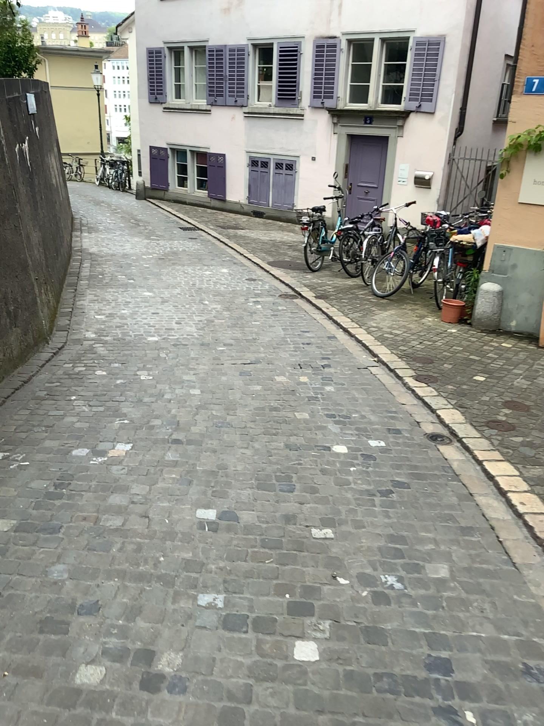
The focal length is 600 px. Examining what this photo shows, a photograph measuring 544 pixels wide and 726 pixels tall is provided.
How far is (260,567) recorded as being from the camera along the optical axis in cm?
248

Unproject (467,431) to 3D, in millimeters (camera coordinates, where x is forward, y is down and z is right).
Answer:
(4020, 507, 1312)

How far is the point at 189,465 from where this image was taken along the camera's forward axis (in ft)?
10.9

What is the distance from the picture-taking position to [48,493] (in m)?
2.91

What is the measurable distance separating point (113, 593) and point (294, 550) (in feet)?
2.58

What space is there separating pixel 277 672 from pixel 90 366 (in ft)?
10.8

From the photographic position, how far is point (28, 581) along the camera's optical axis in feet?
7.45

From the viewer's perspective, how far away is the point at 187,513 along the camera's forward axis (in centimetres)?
283

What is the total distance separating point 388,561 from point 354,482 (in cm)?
72

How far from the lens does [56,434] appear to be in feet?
11.8

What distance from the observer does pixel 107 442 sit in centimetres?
351

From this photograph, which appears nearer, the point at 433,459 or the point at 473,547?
the point at 473,547

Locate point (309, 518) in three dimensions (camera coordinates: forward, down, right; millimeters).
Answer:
(2873, 781, 181)

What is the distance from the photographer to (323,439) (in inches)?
149

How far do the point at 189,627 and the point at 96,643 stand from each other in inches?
12.4

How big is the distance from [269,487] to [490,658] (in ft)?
4.44

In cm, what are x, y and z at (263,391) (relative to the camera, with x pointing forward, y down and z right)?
(450, 27, -6)

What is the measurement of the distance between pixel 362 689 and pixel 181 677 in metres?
0.57

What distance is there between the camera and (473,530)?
9.47 ft
